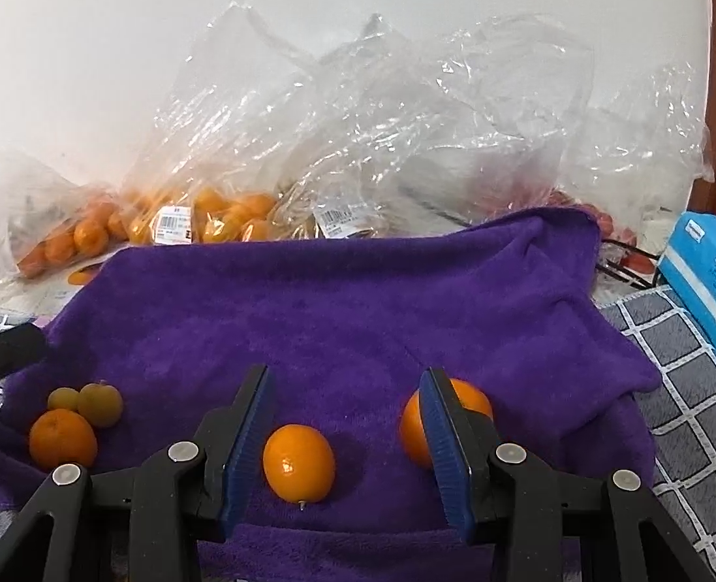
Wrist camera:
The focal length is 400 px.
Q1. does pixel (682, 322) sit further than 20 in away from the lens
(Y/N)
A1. N.

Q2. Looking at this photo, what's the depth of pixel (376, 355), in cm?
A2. 23.5 cm.

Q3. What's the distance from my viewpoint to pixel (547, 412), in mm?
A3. 173 mm.

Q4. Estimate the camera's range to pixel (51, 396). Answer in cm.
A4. 17.8 cm.

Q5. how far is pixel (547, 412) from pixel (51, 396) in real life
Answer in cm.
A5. 26.9 cm.

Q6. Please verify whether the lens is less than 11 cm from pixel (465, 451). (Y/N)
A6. Y.

